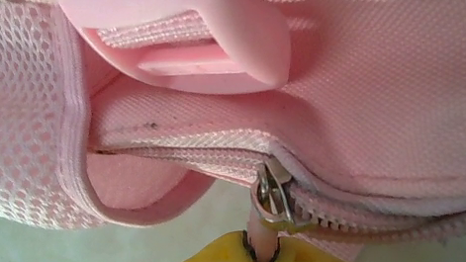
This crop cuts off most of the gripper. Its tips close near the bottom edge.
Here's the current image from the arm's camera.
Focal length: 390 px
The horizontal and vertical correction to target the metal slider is 0 inches right and 1 inch up.
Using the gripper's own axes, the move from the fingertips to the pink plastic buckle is 1 inch left, 2 inches up and 0 inches back.
